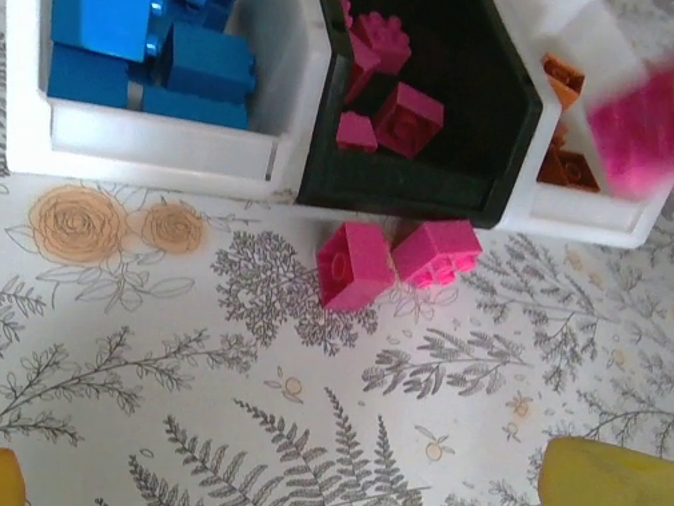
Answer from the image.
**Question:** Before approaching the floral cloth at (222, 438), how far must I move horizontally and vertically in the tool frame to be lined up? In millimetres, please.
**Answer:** left by 21mm, down by 75mm

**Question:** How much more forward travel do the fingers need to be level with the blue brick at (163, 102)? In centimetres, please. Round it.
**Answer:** 17cm

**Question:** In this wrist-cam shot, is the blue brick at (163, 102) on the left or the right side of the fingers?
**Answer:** left

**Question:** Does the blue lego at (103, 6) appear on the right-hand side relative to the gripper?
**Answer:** no

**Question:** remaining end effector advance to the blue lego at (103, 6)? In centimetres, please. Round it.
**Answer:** 17cm

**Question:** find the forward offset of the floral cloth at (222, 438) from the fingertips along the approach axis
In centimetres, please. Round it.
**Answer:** 9cm

